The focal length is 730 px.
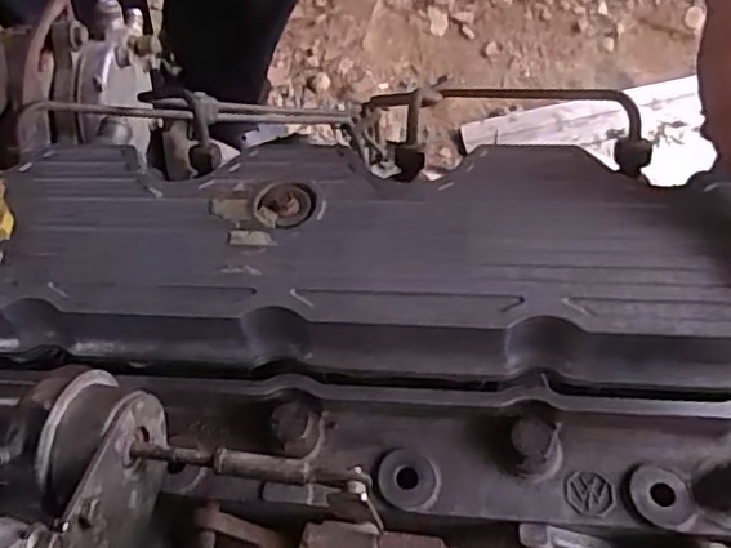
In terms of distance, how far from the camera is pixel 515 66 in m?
1.187

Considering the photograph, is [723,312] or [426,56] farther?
[426,56]

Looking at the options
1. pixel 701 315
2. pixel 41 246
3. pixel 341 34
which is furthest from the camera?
pixel 341 34

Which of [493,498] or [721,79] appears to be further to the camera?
[493,498]

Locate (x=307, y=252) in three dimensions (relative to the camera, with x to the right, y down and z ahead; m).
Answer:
(-0.026, -0.010, 0.318)

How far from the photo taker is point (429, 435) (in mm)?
361

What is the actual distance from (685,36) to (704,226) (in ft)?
3.488

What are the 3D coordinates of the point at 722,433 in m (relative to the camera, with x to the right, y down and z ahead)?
(0.162, 0.072, 0.356)

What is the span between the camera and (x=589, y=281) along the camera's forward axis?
0.304 m

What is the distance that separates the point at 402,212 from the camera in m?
0.327

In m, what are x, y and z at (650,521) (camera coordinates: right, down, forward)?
(0.122, 0.106, 0.337)

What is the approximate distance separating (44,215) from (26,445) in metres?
0.114

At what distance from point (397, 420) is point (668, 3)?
1154mm

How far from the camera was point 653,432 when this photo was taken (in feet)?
1.171

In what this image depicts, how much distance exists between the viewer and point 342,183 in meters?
0.335

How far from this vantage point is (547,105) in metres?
1.134

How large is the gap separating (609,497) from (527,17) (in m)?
1.040

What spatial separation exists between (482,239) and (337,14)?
3.187 feet

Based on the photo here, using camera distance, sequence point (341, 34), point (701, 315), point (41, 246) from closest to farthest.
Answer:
1. point (701, 315)
2. point (41, 246)
3. point (341, 34)

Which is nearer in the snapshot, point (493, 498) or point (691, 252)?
point (691, 252)

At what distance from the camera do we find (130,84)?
57.8 centimetres

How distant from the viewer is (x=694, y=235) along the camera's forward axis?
307mm
